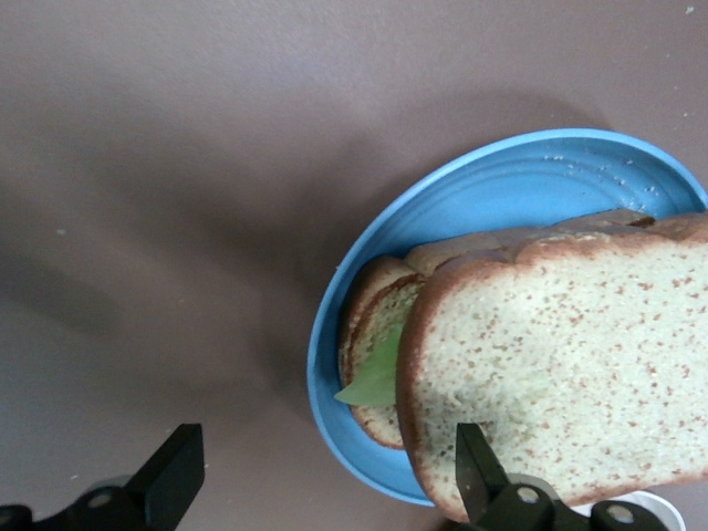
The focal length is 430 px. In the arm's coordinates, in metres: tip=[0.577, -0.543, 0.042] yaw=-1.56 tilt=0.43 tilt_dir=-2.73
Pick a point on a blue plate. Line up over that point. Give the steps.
Blue plate: pixel (544, 177)
Where the gripper would land: (324, 395)
Error right in the image ≈ 0.101 m
Error up in the image ≈ 0.081 m
Image right, in the arm's axes = (cos(yaw), sin(yaw)) = (cos(-1.56), sin(-1.56)) = (0.011, -1.000)
Image up, in the arm's axes = (-sin(yaw), cos(yaw)) = (1.000, 0.011)
Move = error right · image right + error up · image up = 0.101 · (0.011, -1.000) + 0.081 · (1.000, 0.011) = (0.082, -0.100) m
Goal = tip + move = (0.577, -0.543) + (0.082, -0.100) = (0.659, -0.643) m
Distance to move = √(0.082² + (-0.100)²) = 0.129 m
Already lined up (within 0.02 m)? 0.129 ≥ 0.02, so no
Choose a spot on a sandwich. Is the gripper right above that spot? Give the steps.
Sandwich: pixel (556, 336)
Where the gripper would land: (324, 395)
Error right in the image ≈ 0.075 m
Error up in the image ≈ 0.044 m
Image right, in the arm's axes = (cos(yaw), sin(yaw)) = (cos(-1.56), sin(-1.56)) = (0.011, -1.000)
Image up, in the arm's axes = (-sin(yaw), cos(yaw)) = (1.000, 0.011)
Move = error right · image right + error up · image up = 0.075 · (0.011, -1.000) + 0.044 · (1.000, 0.011) = (0.045, -0.075) m
Goal = tip + move = (0.577, -0.543) + (0.045, -0.075) = (0.622, -0.618) m
Distance to move = √(0.045² + (-0.075)²) = 0.087 m
Lined up (within 0.02 m)? 0.087 ≥ 0.02, so no
